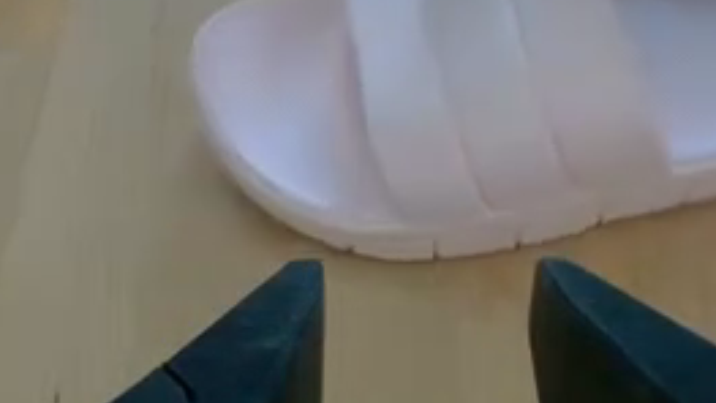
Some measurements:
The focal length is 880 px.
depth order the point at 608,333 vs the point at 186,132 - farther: point at 186,132
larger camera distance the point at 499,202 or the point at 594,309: point at 499,202
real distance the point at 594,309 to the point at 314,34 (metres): 0.219
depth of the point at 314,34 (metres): 0.296
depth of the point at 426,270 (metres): 0.266
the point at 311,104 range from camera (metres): 0.282
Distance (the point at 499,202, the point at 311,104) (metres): 0.071
